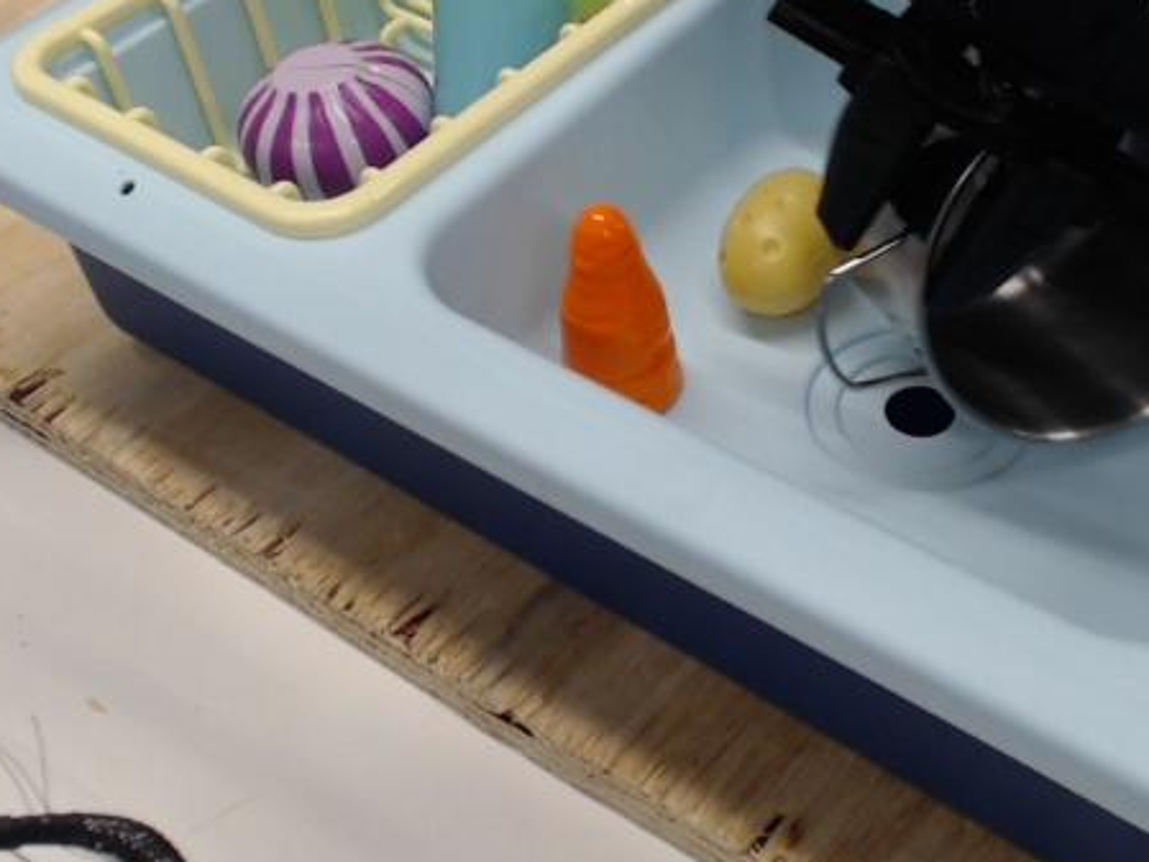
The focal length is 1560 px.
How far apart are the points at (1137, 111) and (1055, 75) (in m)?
0.017
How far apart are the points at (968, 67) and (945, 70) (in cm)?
0.6
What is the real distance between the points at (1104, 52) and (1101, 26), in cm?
0.5
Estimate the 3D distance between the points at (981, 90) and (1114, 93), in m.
0.028
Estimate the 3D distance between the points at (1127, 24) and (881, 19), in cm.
5.4
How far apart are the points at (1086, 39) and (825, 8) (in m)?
0.054
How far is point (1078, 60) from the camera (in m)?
0.287
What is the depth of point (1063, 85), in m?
0.291
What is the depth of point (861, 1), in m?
0.314
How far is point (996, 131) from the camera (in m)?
0.315
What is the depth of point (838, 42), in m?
0.316
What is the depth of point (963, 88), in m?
0.311
